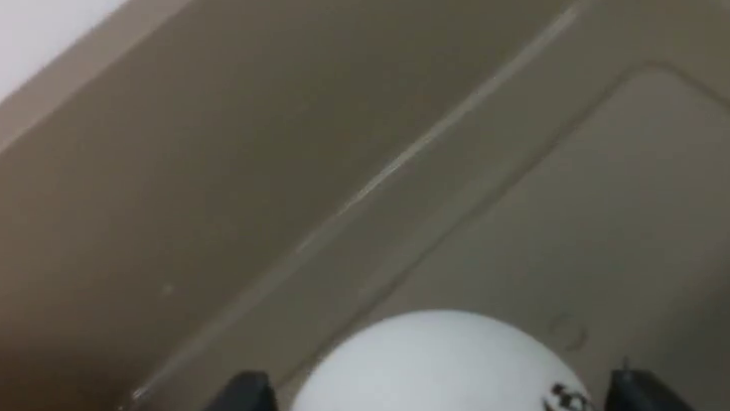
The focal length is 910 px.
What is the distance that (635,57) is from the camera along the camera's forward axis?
316 millimetres

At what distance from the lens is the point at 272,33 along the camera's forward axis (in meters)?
0.26

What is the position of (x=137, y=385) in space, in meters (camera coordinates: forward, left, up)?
(0.294, 0.072, -0.057)

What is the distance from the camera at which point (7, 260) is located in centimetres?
24.5

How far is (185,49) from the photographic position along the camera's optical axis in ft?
0.80

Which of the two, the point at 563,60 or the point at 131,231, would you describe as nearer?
the point at 131,231

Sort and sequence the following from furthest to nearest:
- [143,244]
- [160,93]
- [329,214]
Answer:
[329,214]
[143,244]
[160,93]

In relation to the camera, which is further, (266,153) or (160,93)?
(266,153)

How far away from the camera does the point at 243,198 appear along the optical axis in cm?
27.9

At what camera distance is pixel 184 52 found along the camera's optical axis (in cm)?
24.3

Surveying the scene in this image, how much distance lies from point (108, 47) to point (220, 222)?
6.5cm

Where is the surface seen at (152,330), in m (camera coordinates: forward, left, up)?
(0.286, 0.065, -0.039)

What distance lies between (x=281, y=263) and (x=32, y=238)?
3.27 inches

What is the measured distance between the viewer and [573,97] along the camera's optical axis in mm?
316

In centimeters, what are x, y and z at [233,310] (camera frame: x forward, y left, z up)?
(30.1, 4.3, -3.5)

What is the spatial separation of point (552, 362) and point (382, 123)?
0.19 m

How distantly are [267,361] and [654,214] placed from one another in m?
0.13

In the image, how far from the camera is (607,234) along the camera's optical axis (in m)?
0.28

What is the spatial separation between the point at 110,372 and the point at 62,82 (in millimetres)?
96

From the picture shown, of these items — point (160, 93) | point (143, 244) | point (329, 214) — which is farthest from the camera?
point (329, 214)

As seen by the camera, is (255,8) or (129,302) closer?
(255,8)

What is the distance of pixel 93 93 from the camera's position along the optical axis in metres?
0.23
